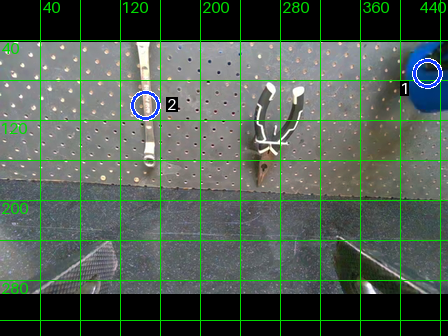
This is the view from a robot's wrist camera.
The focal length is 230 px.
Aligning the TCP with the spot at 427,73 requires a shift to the right.
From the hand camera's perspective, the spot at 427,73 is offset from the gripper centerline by 55 mm up.
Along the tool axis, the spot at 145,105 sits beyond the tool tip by 235 mm.
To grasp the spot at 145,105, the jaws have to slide left.
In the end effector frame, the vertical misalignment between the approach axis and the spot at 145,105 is 14 mm up.
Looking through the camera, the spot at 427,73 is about 269 mm away.
